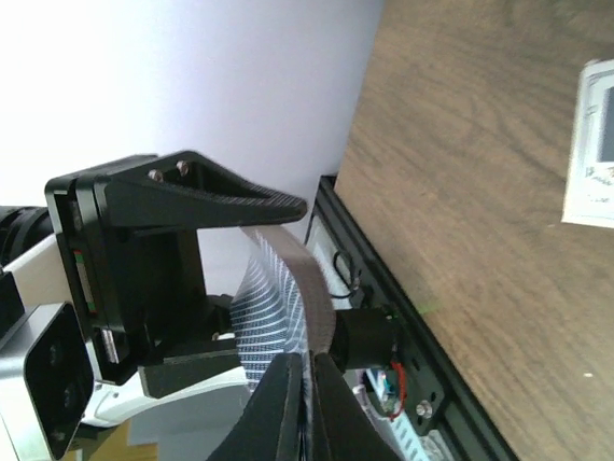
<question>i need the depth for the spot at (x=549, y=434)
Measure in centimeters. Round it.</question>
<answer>approximately 28 cm</answer>
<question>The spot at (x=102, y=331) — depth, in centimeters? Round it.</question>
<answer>approximately 19 cm</answer>
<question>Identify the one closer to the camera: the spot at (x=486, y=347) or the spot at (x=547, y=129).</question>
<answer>the spot at (x=547, y=129)</answer>
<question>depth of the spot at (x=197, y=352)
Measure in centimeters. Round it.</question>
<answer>approximately 19 cm</answer>
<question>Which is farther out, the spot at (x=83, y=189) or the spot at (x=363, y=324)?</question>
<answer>the spot at (x=363, y=324)</answer>
